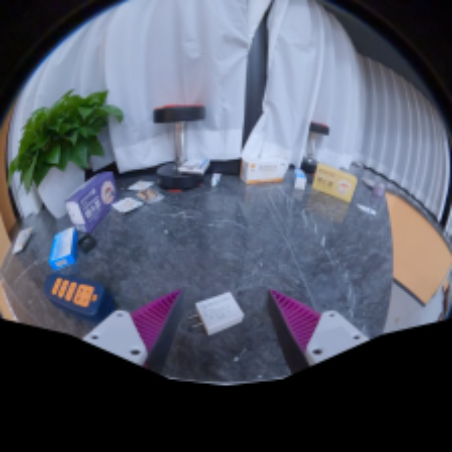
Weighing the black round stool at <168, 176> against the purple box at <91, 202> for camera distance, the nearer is the purple box.
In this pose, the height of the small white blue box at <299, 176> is forty-three millimetres.
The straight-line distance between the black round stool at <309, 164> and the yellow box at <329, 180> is two hundred fifty-one millimetres.
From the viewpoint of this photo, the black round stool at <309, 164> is seven hundred eighty-five millimetres away.
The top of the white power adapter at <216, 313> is twenty-seven millimetres above the tabletop.
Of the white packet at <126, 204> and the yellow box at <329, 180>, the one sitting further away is the yellow box.
